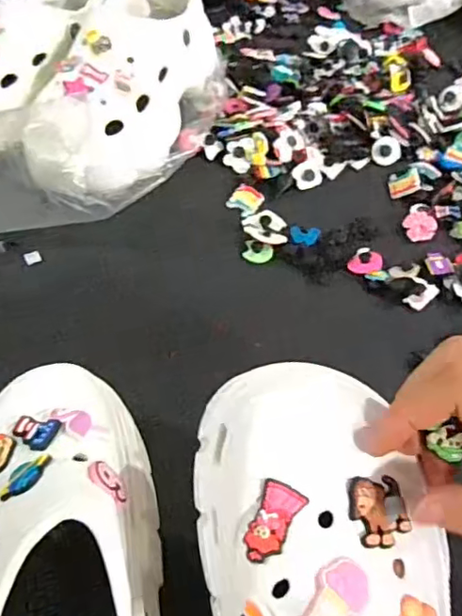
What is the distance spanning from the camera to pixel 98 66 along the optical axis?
536 mm

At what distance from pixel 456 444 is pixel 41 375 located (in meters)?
0.229

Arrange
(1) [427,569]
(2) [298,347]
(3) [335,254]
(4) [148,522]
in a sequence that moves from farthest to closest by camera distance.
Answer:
1. (3) [335,254]
2. (2) [298,347]
3. (4) [148,522]
4. (1) [427,569]

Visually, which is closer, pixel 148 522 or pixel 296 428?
pixel 296 428

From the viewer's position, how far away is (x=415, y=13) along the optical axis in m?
0.710

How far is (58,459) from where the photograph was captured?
0.897 ft

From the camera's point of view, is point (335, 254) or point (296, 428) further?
point (335, 254)

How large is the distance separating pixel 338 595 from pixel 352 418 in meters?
0.071

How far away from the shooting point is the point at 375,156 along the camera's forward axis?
1.888ft

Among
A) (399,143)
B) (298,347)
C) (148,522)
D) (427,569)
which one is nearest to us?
(427,569)

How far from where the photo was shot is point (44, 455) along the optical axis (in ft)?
0.897

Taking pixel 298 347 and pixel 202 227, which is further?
pixel 202 227

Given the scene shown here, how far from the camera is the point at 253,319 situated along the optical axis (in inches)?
17.99

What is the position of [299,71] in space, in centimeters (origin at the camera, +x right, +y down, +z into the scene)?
(7.7, -26.2, 66.1)

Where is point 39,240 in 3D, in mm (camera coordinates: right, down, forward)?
(-172, -59, 515)

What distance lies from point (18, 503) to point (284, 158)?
1.370 feet

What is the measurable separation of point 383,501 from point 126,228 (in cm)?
36.6

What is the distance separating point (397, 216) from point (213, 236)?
0.170 meters

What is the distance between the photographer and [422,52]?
0.681 m

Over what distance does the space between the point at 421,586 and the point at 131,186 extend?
1.368 feet

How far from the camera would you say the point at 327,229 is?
1.704 ft

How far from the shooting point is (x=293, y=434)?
0.235 meters

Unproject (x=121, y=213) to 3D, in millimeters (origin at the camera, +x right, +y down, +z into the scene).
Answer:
(-100, -84, 532)
